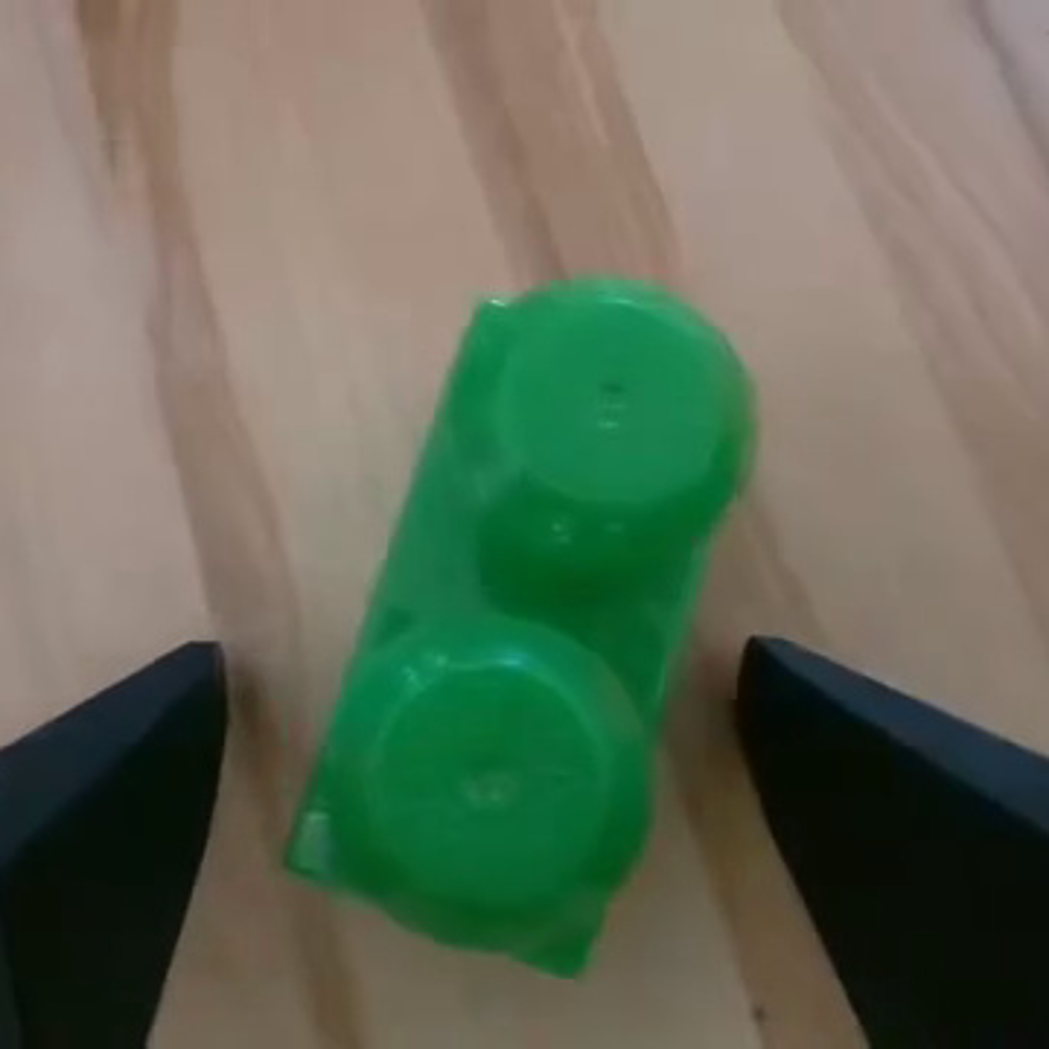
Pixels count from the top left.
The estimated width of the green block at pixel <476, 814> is 3.1 centimeters.
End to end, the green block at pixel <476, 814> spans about 6.1 centimeters.
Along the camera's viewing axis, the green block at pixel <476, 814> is 7.8 centimeters out.
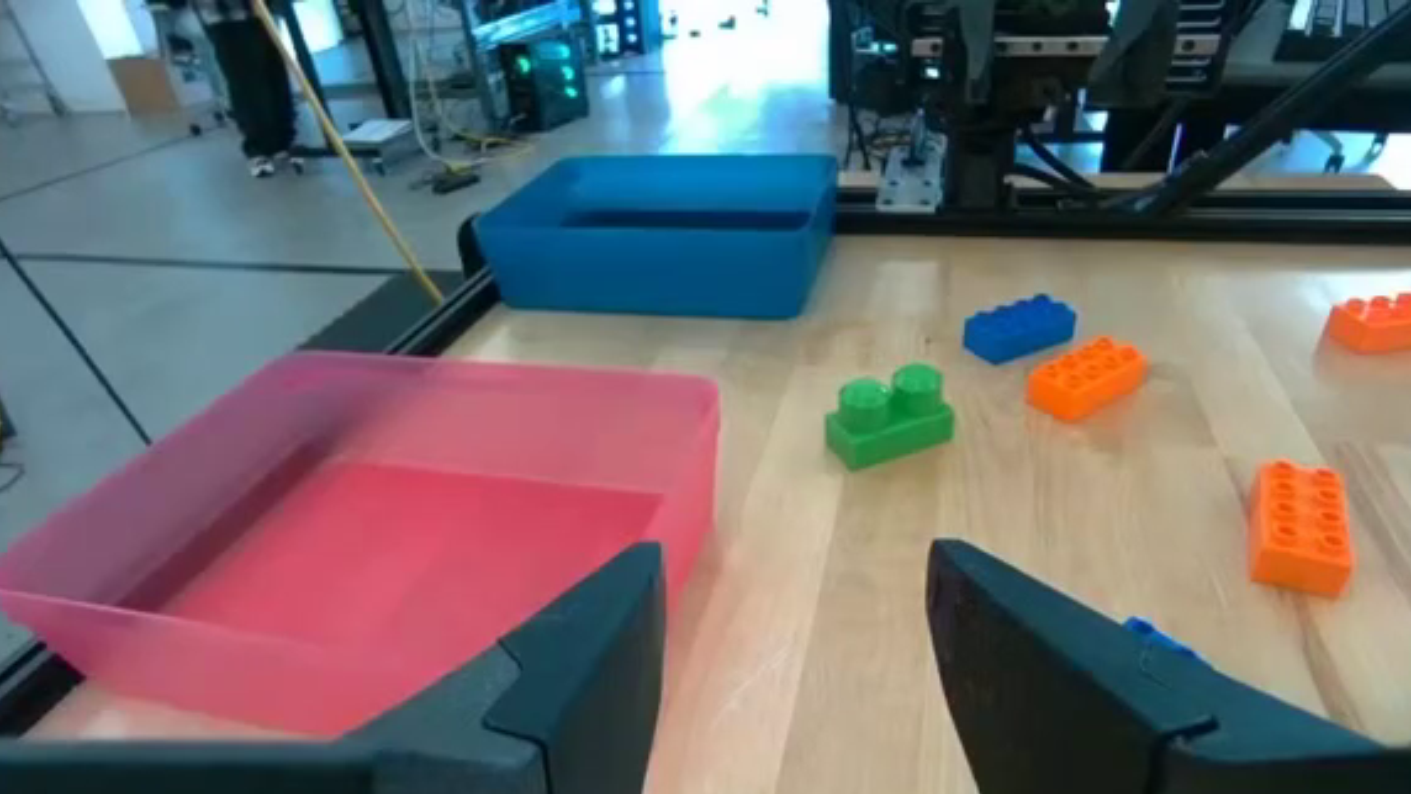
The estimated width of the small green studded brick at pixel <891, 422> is 4.1 centimeters.
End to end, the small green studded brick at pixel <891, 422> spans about 6.2 centimeters.
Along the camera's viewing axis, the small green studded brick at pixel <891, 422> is 42.3 centimeters out.
